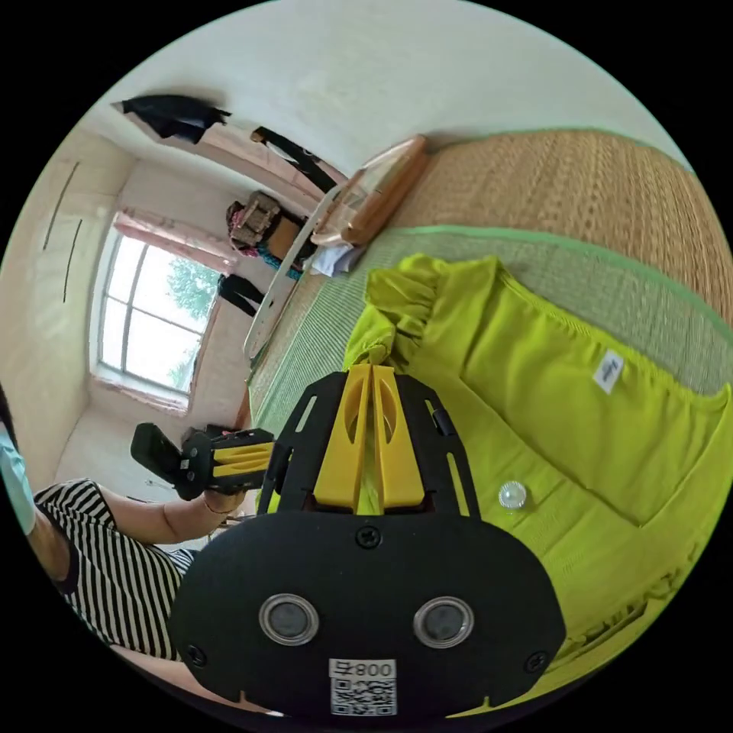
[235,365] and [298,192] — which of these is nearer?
[298,192]

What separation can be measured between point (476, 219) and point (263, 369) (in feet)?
4.244

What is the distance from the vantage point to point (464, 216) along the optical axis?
42.7 centimetres

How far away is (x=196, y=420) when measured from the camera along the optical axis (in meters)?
4.250

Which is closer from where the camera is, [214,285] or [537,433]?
[537,433]

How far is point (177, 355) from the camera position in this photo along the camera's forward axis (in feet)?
11.482

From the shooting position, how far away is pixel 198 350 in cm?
364.4

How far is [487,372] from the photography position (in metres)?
0.309

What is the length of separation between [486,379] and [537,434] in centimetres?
11.5

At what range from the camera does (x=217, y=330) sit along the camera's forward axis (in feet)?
11.951

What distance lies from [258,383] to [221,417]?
4.522 metres

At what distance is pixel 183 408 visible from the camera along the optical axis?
387.3cm

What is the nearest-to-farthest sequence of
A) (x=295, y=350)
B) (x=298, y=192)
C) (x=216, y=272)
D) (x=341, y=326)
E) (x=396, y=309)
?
(x=396, y=309) < (x=341, y=326) < (x=295, y=350) < (x=298, y=192) < (x=216, y=272)

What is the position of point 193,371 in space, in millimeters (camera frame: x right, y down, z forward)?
(-3665, -55, 3723)

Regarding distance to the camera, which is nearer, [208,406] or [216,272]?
[216,272]

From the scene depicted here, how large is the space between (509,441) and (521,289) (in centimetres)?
24.9

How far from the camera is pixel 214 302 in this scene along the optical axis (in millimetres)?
3431

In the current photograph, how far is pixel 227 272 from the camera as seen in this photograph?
10.318ft

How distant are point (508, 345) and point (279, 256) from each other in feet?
10.997

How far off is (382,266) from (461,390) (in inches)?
19.35

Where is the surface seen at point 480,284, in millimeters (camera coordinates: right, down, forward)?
(210, -162, 336)

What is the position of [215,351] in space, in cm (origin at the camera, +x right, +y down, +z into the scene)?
(-311.3, -46.7, 382.8)

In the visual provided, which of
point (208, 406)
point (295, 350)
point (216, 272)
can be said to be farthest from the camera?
point (208, 406)
